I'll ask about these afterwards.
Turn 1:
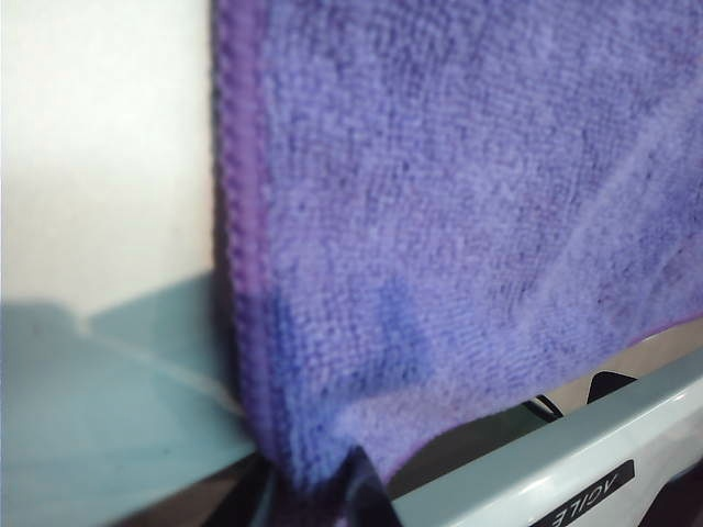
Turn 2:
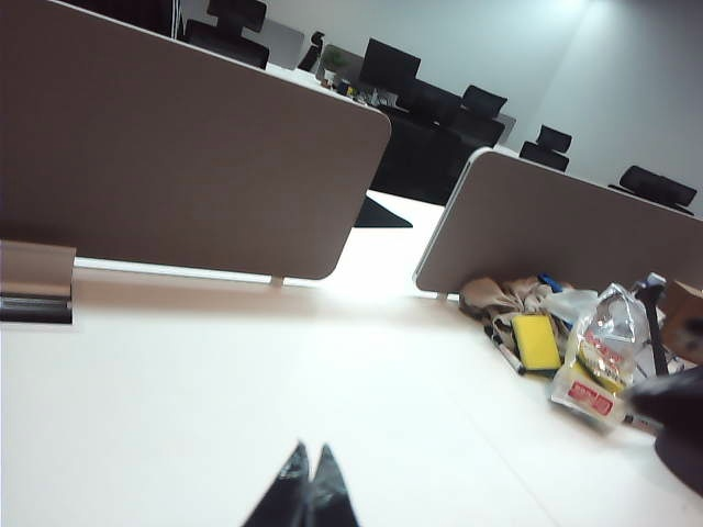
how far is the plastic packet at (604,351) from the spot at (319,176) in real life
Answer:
~0.599m
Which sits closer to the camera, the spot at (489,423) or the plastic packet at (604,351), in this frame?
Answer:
the spot at (489,423)
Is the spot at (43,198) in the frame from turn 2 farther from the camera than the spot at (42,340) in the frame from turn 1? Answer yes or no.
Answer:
yes
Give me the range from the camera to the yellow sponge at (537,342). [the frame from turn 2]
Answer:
~0.953m
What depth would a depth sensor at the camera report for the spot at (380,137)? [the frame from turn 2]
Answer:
~0.807m
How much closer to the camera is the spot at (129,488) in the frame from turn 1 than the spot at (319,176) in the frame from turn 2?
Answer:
0.706m
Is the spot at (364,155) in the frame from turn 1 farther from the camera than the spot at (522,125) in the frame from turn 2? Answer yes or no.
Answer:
no
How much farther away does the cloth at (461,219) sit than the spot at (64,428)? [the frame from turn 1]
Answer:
~0.026m
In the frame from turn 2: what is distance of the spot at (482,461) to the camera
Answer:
~0.671m
